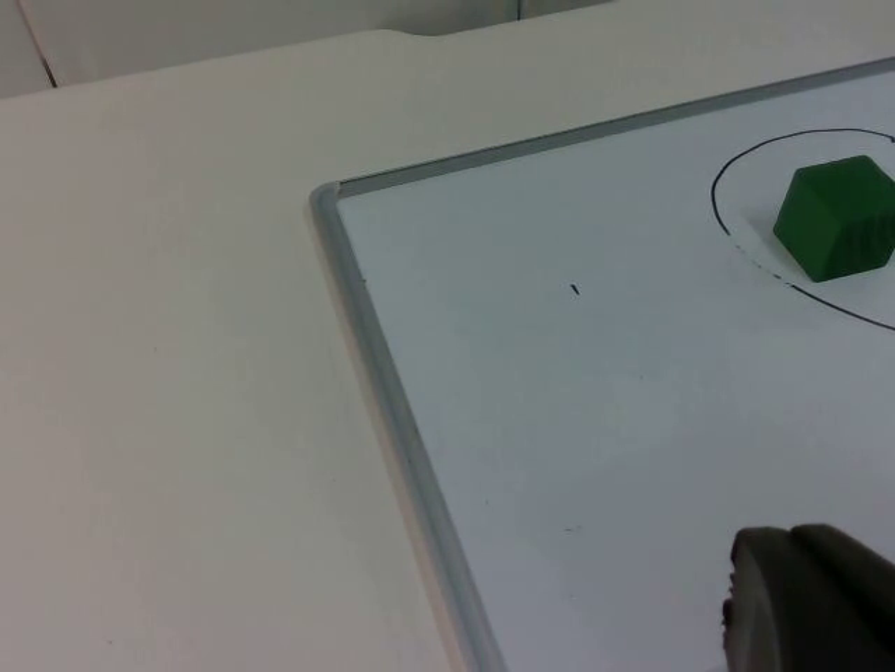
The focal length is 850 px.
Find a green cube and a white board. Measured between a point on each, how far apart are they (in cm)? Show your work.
Green cube: pixel (834, 224), depth ≈ 48.9 cm
White board: pixel (629, 392), depth ≈ 46.9 cm
Difference in the image plane ≈ 15.1 cm
Depth difference = 48.9 - 46.9 = 2.0 cm
Total distance = √(difference in the image plane² + depth difference²) = √(15.1² + 2.0²) = 15.2 cm
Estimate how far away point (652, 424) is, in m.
0.455
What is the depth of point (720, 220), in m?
0.559
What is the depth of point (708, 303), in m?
0.512
